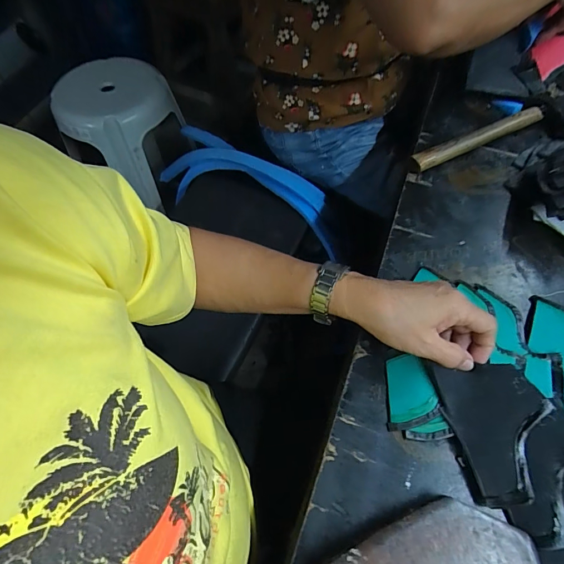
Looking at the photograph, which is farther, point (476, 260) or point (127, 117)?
point (127, 117)

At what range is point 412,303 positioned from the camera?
298 millimetres

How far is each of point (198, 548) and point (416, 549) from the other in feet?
0.540

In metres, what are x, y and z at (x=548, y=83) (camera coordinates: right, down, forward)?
(0.387, -0.289, 0.525)

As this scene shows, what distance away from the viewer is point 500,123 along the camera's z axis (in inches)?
19.66

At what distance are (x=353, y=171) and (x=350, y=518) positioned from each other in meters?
0.560

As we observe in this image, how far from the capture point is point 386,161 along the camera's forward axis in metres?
0.660

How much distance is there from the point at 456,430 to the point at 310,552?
162mm

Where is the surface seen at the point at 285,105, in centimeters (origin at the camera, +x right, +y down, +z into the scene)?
(0.6, -32.9, 67.3)

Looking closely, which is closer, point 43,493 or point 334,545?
point 43,493

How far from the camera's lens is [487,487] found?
29.8 cm

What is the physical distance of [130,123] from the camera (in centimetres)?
87.6

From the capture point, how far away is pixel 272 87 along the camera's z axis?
67.1 cm

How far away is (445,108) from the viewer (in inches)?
21.33

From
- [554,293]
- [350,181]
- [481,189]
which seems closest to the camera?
[554,293]

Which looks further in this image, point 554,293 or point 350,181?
point 350,181

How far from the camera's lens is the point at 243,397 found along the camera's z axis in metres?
0.490

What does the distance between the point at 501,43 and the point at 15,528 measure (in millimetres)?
737

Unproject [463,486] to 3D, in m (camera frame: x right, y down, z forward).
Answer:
(0.156, 0.176, 0.311)

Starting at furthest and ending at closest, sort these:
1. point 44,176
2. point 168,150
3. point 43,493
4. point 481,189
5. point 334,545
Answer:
point 168,150 → point 481,189 → point 334,545 → point 44,176 → point 43,493

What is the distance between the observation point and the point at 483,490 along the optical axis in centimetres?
29.9

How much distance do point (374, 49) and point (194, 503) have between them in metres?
0.660

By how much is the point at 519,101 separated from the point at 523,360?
1.281 feet
